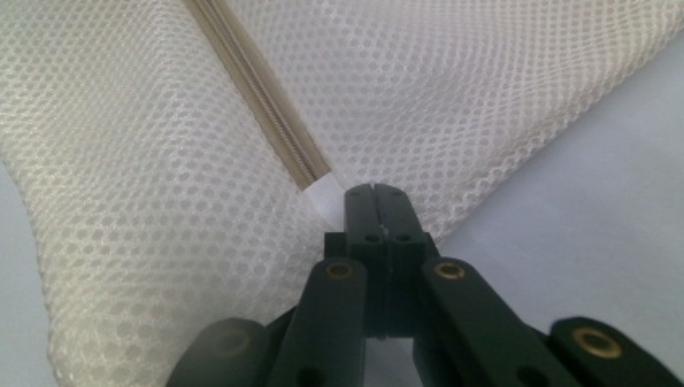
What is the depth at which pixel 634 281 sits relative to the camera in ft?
0.355

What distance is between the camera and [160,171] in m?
0.089

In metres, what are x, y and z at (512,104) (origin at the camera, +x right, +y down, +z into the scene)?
(0.055, -0.029, 0.112)

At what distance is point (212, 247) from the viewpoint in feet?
0.265

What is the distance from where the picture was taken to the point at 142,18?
126 mm

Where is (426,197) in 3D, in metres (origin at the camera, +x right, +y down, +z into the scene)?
(0.023, 0.001, 0.096)

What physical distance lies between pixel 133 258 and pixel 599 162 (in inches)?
5.91

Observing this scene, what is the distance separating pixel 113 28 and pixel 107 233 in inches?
3.30

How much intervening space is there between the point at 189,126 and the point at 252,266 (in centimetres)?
4.3

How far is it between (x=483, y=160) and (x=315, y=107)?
5.4cm

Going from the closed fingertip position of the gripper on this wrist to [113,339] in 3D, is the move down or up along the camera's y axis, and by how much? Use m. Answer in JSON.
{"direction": "down", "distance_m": 0.022}

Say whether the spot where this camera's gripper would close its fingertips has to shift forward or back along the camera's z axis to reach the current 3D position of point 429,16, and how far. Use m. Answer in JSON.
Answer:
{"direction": "forward", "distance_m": 0.034}

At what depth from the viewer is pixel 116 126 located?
0.329 ft

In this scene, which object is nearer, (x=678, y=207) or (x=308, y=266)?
(x=308, y=266)

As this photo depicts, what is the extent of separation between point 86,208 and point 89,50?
0.213 ft

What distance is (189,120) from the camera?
0.097 m

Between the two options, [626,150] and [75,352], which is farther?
[626,150]

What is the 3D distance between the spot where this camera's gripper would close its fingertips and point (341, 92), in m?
0.040

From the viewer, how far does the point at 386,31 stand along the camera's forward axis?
122 mm

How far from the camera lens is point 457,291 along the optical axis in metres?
0.060

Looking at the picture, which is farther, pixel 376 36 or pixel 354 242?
pixel 376 36

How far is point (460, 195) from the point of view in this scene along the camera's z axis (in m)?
0.096

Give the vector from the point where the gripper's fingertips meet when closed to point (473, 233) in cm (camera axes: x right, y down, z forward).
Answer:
(3.5, 0.7, 0.4)

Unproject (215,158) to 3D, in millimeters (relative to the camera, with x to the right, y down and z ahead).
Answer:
(-33, -9, 92)

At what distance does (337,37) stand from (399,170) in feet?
0.171

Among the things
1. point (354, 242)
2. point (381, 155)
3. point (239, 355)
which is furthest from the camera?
point (381, 155)

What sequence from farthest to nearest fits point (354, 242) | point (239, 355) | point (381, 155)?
point (381, 155), point (354, 242), point (239, 355)
